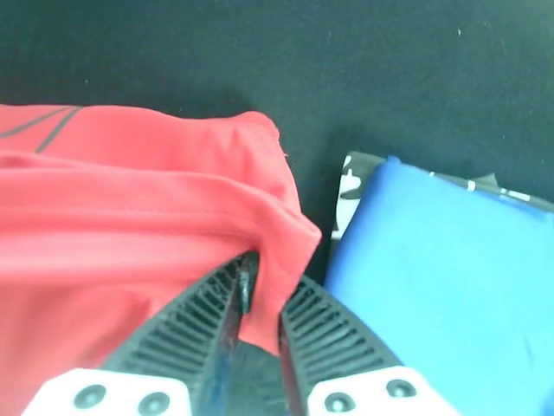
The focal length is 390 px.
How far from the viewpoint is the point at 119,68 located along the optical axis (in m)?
0.217

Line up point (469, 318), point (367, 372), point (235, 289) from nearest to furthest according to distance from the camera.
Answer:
point (367, 372) → point (235, 289) → point (469, 318)

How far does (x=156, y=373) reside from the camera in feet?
0.269

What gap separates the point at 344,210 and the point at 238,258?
0.089 metres

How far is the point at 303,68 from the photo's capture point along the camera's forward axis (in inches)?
9.41

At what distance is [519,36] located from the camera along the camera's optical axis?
26.0 centimetres

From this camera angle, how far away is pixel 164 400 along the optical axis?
73 millimetres

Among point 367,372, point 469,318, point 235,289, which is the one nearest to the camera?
point 367,372

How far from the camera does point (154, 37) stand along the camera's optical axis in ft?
0.725

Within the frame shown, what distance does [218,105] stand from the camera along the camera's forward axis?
0.742 feet

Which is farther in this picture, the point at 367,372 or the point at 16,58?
the point at 16,58

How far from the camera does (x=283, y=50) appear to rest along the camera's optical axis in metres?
0.236

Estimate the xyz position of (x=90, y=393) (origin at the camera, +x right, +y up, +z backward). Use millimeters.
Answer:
(-38, -35, -74)

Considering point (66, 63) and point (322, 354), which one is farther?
point (66, 63)

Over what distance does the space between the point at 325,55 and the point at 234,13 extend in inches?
2.34

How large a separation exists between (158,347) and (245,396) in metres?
0.149

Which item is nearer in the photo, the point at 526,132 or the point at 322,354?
the point at 322,354

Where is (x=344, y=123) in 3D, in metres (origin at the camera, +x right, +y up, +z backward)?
(0.034, 0.052, -0.241)

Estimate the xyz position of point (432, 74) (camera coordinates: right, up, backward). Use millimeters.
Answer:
(91, 85, -250)

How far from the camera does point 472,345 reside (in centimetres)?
19.9

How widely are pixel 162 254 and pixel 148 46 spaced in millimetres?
136

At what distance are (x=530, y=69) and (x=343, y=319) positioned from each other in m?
0.246

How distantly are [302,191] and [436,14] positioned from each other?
14.8 cm
